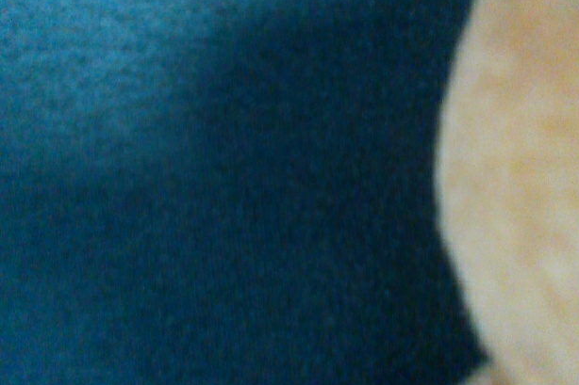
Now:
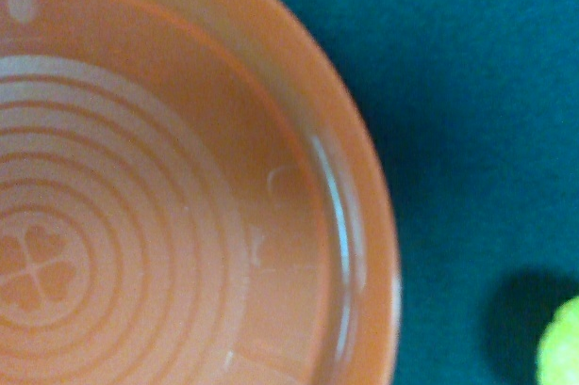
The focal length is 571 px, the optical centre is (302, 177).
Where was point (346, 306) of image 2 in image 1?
out of view
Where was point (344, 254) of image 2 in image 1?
out of view
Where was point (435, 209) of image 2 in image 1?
out of view
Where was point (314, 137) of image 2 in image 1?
out of view
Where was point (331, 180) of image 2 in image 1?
out of view
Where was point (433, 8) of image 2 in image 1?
out of view
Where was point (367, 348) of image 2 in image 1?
out of view
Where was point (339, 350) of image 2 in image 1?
out of view
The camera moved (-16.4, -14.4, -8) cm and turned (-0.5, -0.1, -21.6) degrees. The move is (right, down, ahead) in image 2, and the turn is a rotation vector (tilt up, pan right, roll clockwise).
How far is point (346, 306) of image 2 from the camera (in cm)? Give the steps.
Match in image 1: out of view, so can't triangulate
Depth ≈ 14.2 cm
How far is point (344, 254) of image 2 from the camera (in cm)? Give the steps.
Match in image 1: out of view, so can't triangulate
Depth ≈ 14.2 cm
